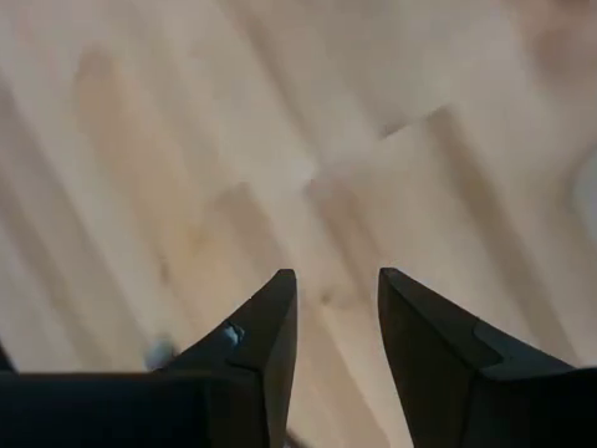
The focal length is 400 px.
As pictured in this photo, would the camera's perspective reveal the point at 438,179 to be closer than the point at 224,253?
Yes

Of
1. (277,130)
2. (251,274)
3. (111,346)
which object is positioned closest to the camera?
(277,130)

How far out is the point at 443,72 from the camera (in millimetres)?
223

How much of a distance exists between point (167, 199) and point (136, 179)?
2.8 centimetres

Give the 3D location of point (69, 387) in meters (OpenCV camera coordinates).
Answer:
(-0.020, 0.014, 0.035)

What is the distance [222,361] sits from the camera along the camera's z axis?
61 millimetres

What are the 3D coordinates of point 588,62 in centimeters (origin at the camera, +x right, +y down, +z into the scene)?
(15.1, -8.4, 20.3)

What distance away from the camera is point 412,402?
0.284 feet

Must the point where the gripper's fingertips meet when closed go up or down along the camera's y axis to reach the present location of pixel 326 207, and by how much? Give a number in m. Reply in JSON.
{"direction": "up", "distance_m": 0.028}

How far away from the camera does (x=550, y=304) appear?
0.752 feet

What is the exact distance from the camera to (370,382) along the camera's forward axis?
10.60 inches

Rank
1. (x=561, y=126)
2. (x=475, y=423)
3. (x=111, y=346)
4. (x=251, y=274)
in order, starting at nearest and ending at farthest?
(x=475, y=423) → (x=561, y=126) → (x=251, y=274) → (x=111, y=346)

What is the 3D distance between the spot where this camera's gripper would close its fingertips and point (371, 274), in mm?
151

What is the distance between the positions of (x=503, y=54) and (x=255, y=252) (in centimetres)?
18.8

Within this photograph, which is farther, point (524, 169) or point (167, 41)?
point (167, 41)

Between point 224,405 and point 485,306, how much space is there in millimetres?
236

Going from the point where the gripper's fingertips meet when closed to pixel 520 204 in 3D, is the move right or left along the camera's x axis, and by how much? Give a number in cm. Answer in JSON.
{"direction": "right", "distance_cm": 11.2}

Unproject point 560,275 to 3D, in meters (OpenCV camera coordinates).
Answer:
(0.149, 0.029, 0.225)

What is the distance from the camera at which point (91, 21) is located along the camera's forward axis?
0.908 feet

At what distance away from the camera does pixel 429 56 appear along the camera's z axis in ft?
0.733

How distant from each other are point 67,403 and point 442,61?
0.237m

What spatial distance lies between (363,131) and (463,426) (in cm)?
19.7

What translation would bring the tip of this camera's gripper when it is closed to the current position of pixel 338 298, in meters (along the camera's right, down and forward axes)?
(0.013, 0.031, 0.155)

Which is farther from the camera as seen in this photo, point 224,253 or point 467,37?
point 224,253

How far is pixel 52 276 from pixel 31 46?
0.570 feet

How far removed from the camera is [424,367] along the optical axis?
80 mm

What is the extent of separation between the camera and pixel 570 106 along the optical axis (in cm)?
20.9
